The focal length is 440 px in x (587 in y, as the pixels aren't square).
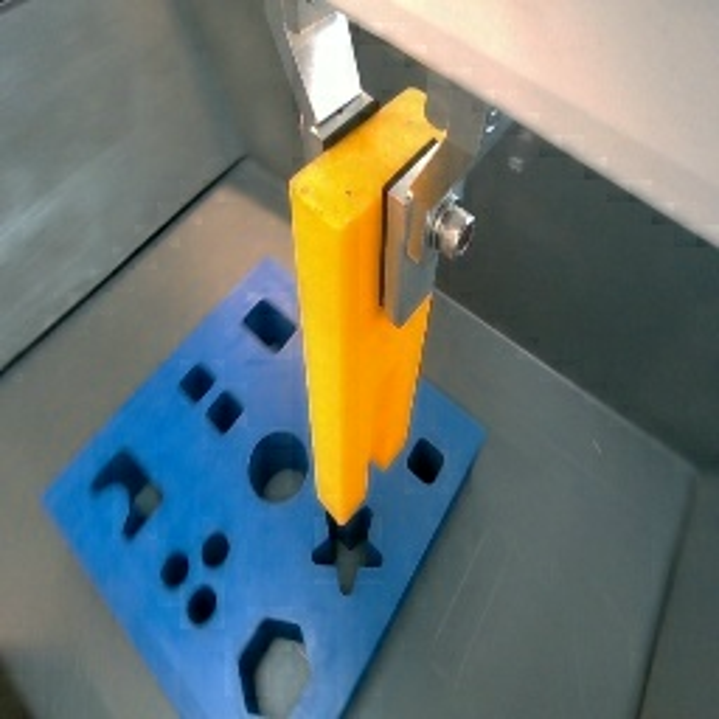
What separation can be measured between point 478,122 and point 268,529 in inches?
9.74

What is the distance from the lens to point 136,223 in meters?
0.473

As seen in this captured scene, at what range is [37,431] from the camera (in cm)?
38.0

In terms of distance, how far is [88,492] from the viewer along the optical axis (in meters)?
0.304

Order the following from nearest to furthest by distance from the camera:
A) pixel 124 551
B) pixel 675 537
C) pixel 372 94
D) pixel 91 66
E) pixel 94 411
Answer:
1. pixel 124 551
2. pixel 675 537
3. pixel 94 411
4. pixel 372 94
5. pixel 91 66

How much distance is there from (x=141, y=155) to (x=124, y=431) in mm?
266

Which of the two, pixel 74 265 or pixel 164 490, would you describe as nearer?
pixel 164 490

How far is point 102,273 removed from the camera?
45.3cm

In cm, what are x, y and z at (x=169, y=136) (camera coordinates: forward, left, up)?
(49.7, 20.7, 19.1)

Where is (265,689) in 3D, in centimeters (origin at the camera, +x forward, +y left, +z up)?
(28.9, 5.7, -16.5)

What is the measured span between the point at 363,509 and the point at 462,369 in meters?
0.158

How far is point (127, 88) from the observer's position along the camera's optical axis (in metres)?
0.474

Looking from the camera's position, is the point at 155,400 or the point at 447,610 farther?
the point at 155,400

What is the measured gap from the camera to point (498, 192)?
1.234 feet

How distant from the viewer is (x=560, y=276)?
36.9 cm

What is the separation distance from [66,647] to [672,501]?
464mm

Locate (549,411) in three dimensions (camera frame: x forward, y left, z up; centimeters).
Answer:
(38.4, -17.4, -3.4)

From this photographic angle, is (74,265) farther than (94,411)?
Yes

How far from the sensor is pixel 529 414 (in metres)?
0.383

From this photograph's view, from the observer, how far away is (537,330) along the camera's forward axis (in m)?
0.399

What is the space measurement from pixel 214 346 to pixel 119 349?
12.6 centimetres

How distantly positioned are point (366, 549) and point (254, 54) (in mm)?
411

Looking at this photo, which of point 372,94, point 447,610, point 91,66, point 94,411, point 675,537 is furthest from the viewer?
point 91,66
